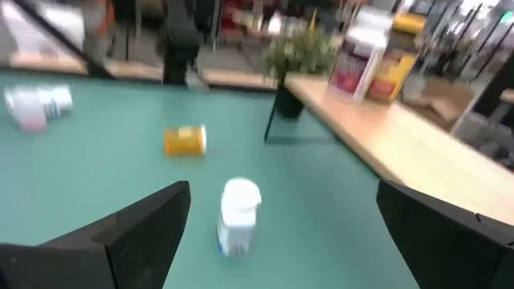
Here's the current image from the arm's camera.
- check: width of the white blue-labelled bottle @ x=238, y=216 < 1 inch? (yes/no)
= No.
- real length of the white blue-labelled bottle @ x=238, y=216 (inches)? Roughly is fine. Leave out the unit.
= 4
